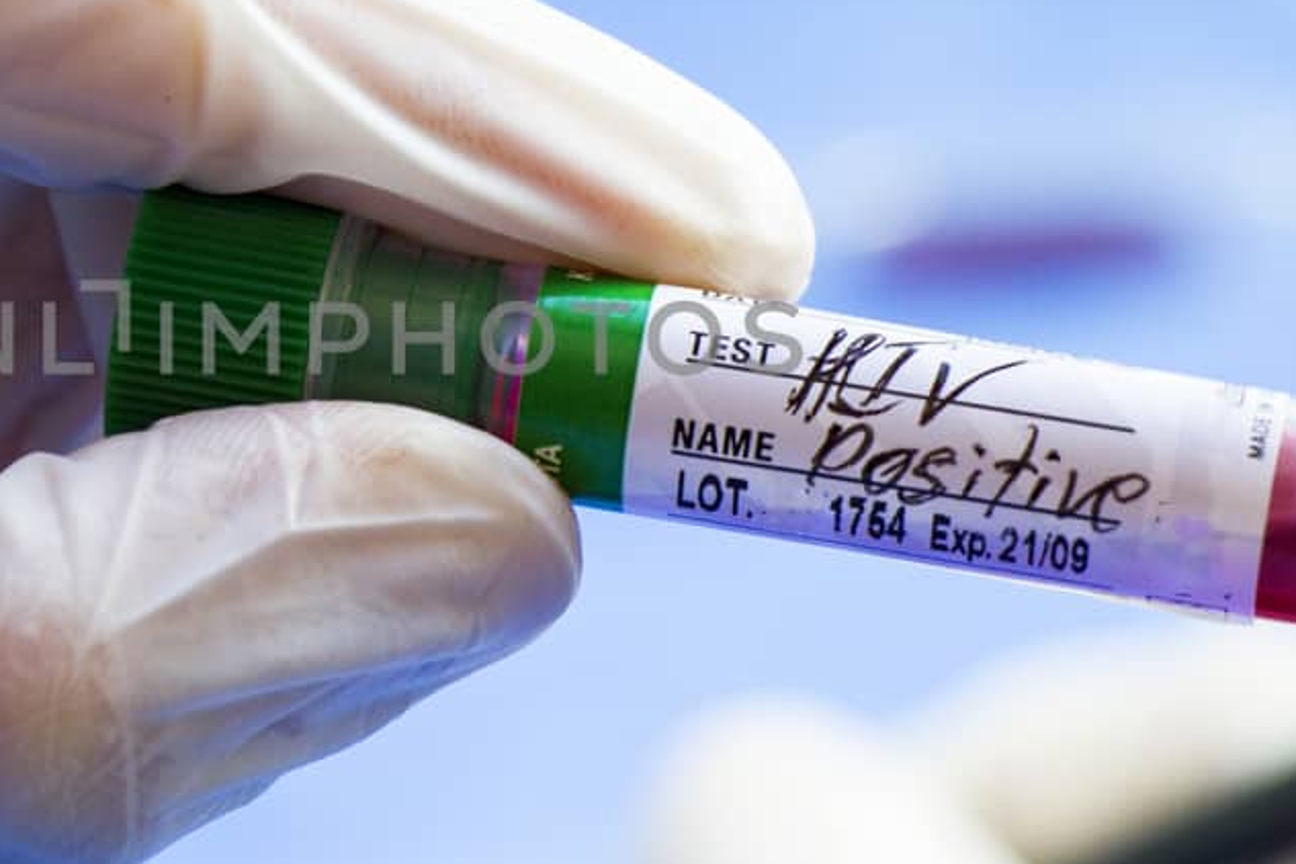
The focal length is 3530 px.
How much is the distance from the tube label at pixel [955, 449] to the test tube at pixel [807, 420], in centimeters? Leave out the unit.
0.9

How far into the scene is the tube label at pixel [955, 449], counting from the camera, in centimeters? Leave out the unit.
20.6

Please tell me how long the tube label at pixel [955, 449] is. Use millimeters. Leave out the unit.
37

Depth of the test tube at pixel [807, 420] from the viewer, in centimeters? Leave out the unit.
20.7

